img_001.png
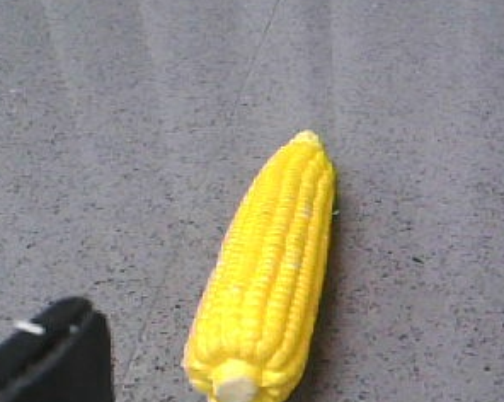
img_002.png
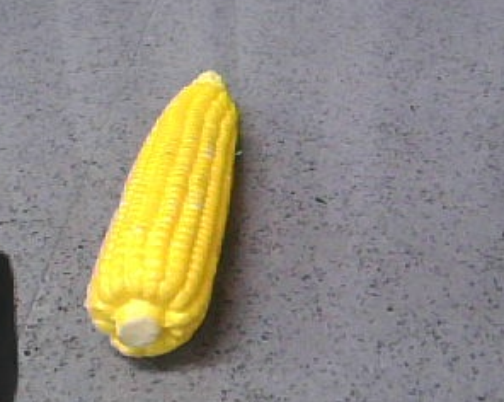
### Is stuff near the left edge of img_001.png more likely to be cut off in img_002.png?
Yes

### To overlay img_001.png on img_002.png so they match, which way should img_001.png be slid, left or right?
Left

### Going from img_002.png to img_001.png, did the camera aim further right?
No

